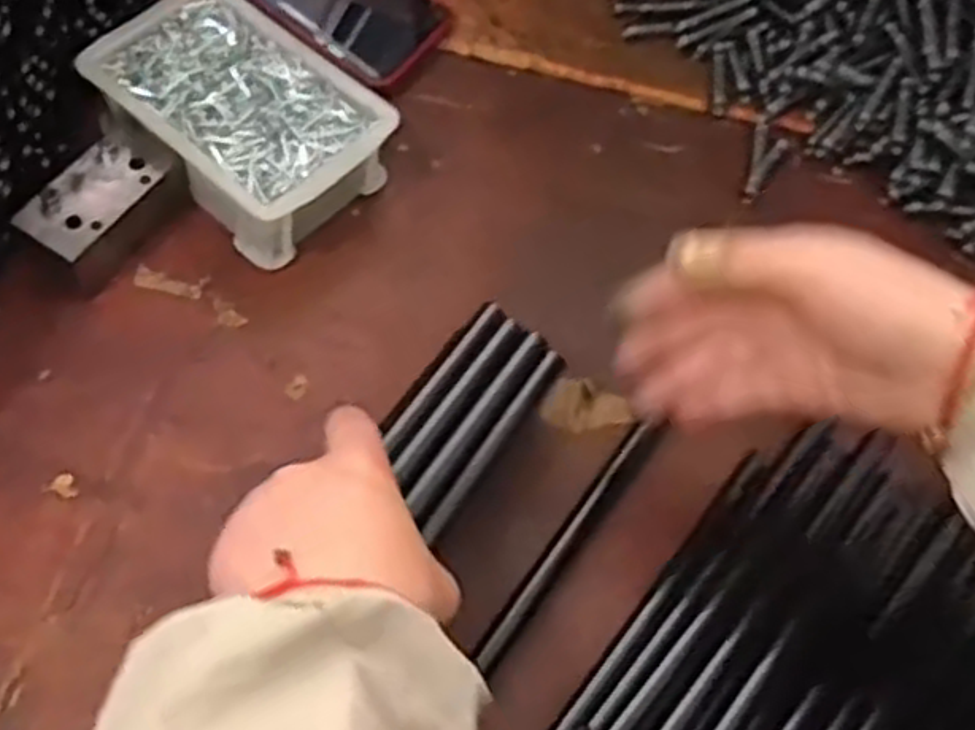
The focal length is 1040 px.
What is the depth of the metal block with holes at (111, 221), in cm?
51.5
